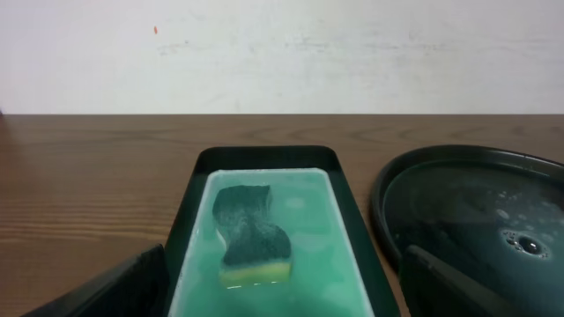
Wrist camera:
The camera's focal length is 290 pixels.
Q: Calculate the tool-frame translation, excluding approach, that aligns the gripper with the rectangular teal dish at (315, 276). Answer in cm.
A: 3 to the right and 15 down
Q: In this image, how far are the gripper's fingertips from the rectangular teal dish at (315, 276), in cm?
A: 19
